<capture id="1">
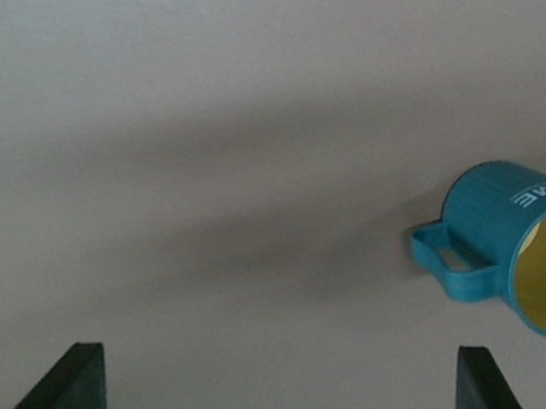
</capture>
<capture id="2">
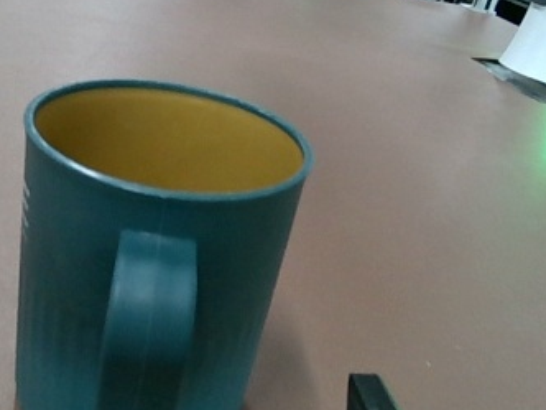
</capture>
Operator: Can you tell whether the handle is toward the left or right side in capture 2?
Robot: Left.
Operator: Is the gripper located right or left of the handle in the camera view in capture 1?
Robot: Left.
